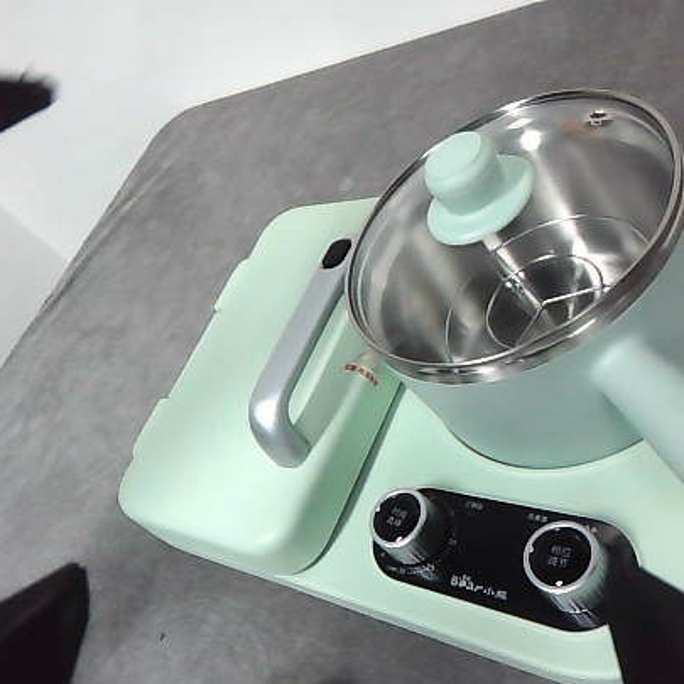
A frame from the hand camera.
Relative to my gripper, is the steamer at (554, 414) on the left or the right?
right
Distance of the steamer at (554, 414) from the lens? Roughly is fine.
32 cm
